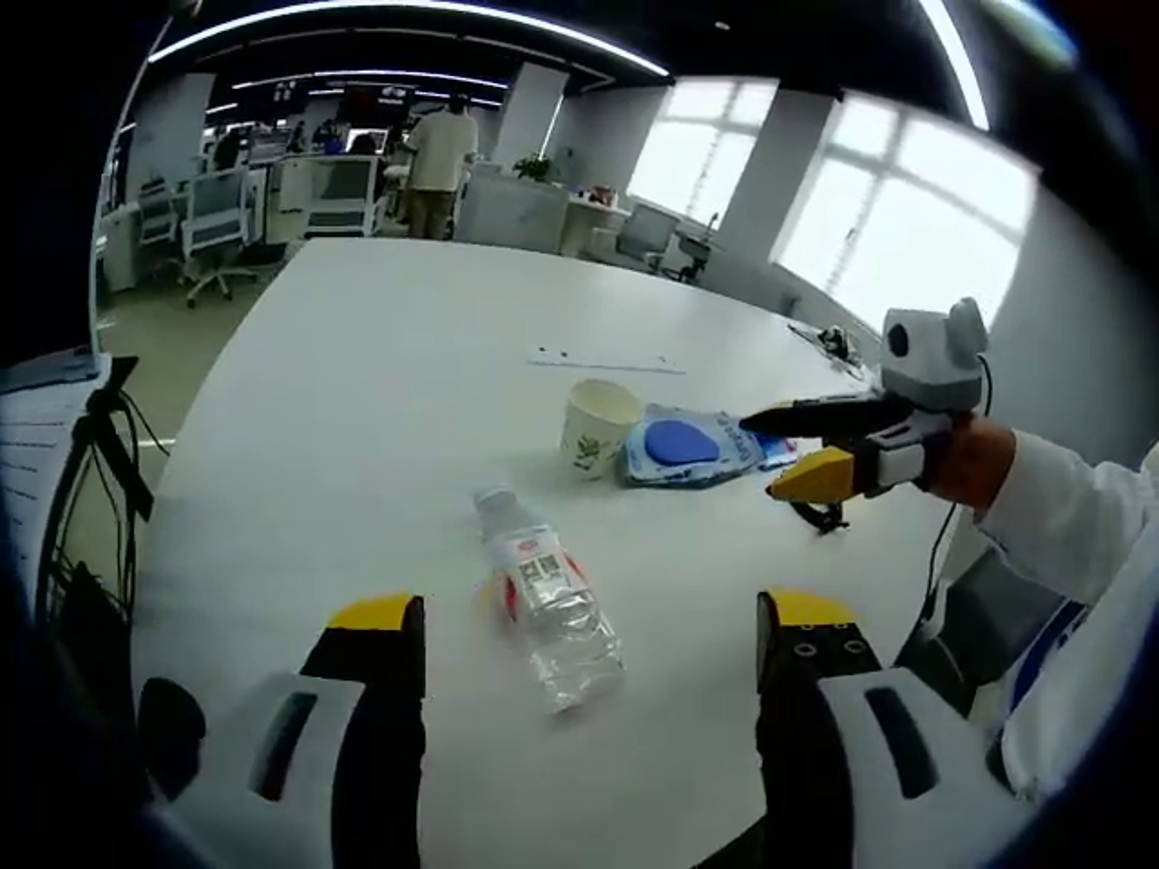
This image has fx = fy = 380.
How long is the paper cup from one end to the other?
Options: 7.6 inches | 3.7 inches
3.7 inches
How wide do my fingers need to spread to hold the paper cup?
Options: 6.2 inches | 10.2 inches | 3.7 inches | 2.3 inches
2.3 inches
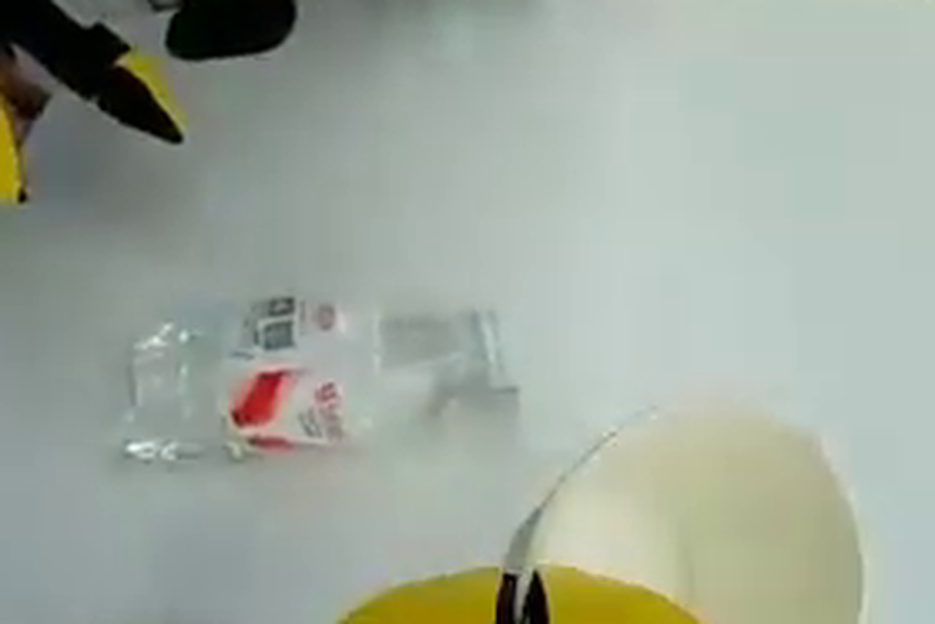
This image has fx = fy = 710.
How wide do my fingers need to spread to hold the bottle at pixel (273, 374)?
Options: 4.0 inches | 2.2 inches
2.2 inches
